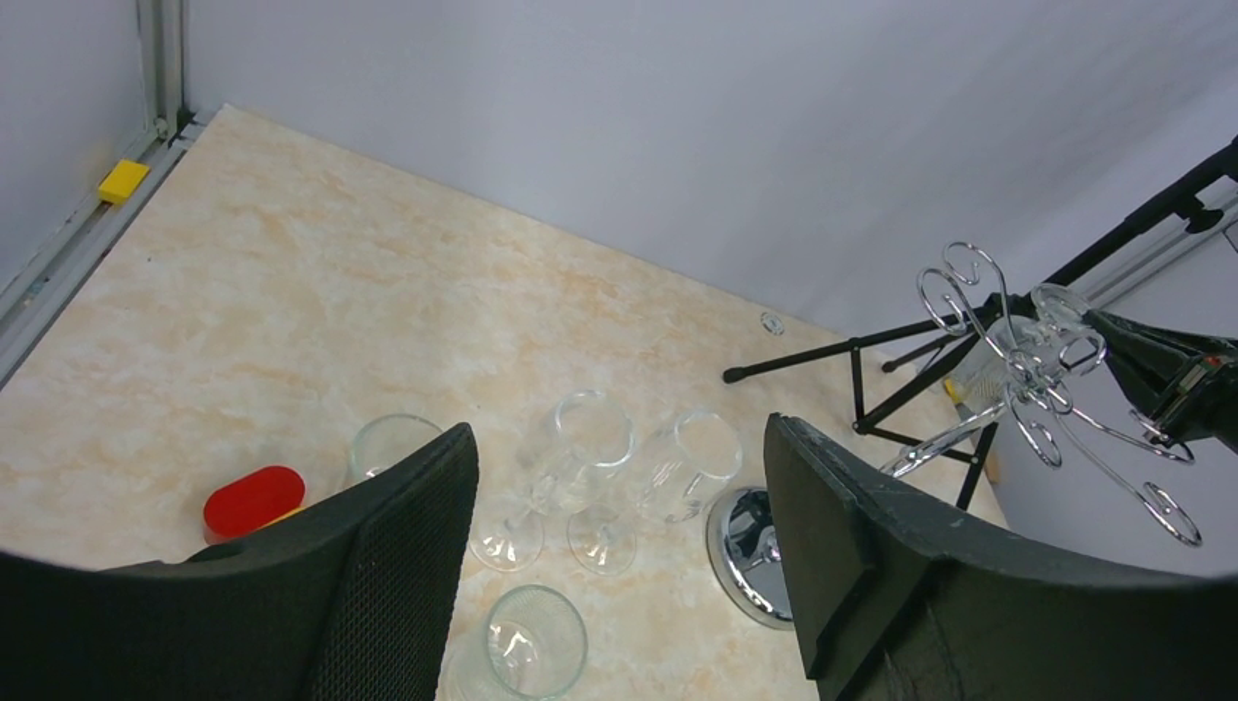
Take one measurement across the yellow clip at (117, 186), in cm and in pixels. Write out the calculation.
True size ≈ 4.9 cm
Endpoints: (105, 201), (137, 164)
Apparent size = √((137 - 105)² + (201 - 164)²) = 49 px
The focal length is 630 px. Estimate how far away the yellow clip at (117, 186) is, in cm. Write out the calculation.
Depth = focal length × true size / apparent size = 630 × 4.9 / 49 = 63.0 cm
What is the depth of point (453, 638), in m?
0.467
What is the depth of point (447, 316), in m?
0.648
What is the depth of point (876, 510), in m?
0.090
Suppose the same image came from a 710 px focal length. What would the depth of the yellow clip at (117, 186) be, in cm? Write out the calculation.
Depth = focal length × true size / apparent size = 710 × 4.9 / 49 = 71.0 cm
